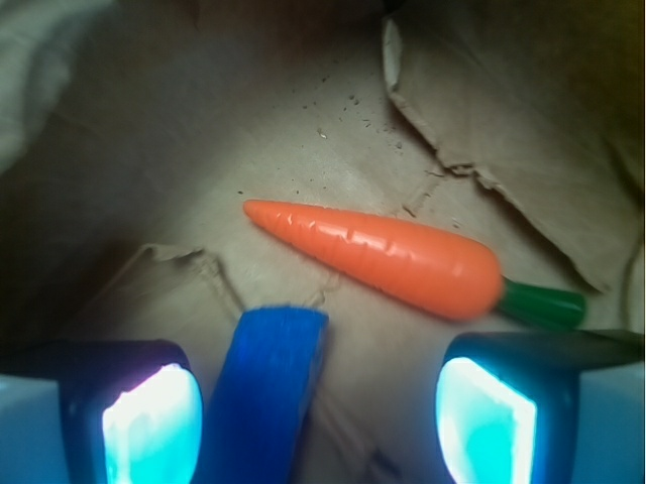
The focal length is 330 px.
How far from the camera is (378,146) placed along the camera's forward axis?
0.465ft

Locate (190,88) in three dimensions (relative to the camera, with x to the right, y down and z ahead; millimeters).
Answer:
(-45, -61, 125)

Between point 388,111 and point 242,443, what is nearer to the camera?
point 242,443

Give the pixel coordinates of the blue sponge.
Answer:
(264, 387)

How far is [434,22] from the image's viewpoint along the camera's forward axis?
143 mm

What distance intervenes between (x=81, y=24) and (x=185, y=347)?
0.101 m

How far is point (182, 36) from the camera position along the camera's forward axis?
113 mm

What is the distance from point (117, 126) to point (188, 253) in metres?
0.051

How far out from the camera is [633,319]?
0.119m

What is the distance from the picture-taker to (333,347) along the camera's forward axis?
125 millimetres

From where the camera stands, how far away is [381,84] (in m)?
0.146

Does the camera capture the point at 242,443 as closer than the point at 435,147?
Yes

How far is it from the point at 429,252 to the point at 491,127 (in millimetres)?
73

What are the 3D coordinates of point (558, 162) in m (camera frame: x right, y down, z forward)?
(0.110, -0.037, 0.138)

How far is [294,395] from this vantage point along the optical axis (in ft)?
0.309

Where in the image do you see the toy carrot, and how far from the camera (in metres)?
[389,258], 0.114 metres

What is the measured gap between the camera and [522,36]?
0.134 metres

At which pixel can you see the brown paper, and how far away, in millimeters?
(333, 132), 142 millimeters

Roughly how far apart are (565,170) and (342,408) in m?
0.136

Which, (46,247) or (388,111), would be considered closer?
(46,247)
